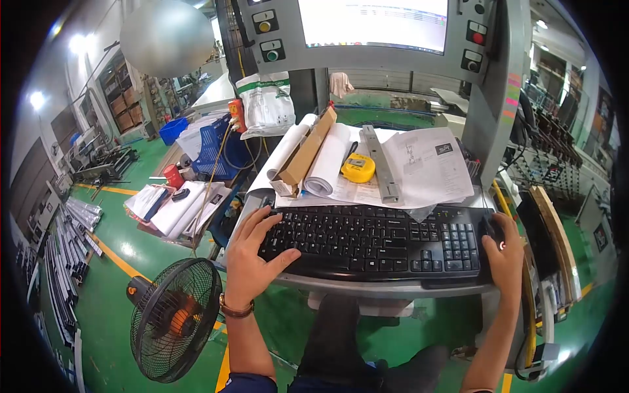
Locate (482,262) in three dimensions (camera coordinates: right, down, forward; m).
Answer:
(0.297, 0.118, 0.265)

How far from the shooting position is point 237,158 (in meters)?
0.96

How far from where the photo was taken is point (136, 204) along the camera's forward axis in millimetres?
828

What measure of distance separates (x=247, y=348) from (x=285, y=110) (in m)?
0.75

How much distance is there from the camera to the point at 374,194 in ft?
1.26

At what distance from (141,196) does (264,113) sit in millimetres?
960

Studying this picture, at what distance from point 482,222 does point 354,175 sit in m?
0.30

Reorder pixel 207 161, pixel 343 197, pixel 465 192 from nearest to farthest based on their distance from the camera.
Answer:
pixel 465 192 → pixel 343 197 → pixel 207 161

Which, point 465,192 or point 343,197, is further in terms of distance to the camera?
point 343,197

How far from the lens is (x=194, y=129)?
81.4 cm

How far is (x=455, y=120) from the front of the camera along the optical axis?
3.781ft

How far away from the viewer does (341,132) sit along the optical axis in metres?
0.47

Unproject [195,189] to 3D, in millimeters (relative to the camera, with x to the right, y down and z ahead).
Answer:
(-608, -46, 855)

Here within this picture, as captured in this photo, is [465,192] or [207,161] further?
[207,161]

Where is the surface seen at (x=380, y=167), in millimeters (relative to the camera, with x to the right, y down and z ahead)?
(129, -67, 416)

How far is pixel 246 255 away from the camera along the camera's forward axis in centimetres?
28.5

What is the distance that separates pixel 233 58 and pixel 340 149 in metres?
0.64

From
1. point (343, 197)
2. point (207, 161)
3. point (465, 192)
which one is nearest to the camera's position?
point (465, 192)

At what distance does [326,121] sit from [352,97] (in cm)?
353.3

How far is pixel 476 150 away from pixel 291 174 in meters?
0.55

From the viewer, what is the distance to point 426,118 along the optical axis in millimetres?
3290

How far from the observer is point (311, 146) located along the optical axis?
1.332 ft
